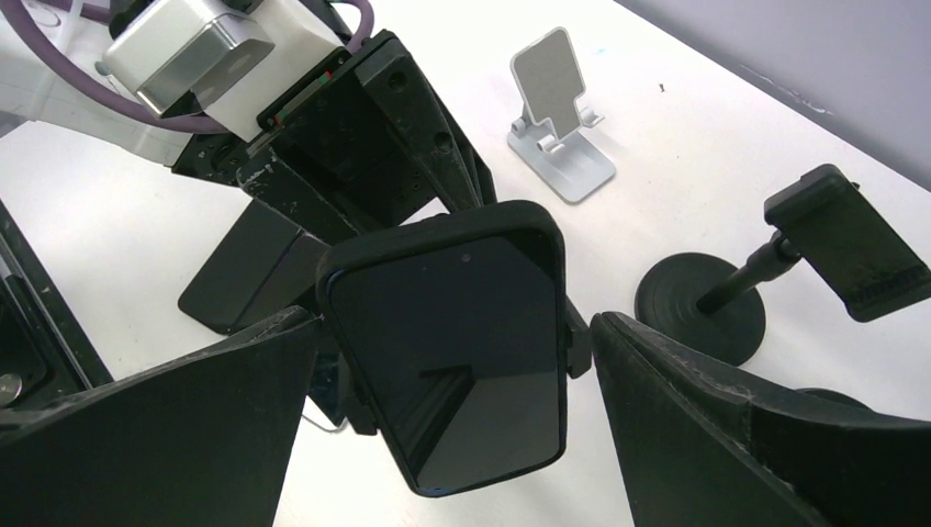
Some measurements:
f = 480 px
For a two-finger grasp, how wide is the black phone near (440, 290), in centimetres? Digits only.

7.3

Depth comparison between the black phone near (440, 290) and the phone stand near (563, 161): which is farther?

phone stand

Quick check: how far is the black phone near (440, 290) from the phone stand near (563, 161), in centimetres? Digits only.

39.0

